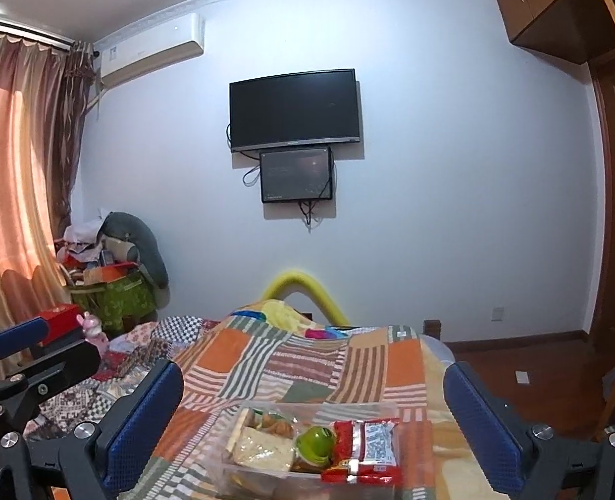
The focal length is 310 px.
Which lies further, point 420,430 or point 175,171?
point 175,171

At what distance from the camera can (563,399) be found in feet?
3.458

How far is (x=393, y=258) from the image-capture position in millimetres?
1706

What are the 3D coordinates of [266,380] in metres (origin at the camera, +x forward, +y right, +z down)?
(0.734, -0.105, 0.327)

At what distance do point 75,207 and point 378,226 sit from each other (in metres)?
2.152

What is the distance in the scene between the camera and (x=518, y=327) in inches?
65.19

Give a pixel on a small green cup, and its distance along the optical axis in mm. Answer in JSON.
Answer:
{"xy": [316, 441], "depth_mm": 339}

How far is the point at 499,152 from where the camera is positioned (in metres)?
1.515

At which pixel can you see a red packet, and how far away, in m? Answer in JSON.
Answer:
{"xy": [366, 449], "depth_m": 0.306}

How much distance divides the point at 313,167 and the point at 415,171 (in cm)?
55.9

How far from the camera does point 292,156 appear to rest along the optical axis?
1.619m

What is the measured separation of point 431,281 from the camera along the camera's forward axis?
66.71 inches

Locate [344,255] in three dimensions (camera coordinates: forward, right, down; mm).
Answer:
(1742, 204, 29)

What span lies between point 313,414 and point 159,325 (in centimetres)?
104.8

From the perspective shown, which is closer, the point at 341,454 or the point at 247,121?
the point at 341,454

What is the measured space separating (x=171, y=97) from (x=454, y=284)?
2.118 meters

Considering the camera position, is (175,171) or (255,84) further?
(175,171)

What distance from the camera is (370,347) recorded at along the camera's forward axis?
84.7 cm

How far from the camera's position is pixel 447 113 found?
5.024 feet

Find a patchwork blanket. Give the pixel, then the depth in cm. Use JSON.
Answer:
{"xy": [321, 363], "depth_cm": 79.0}
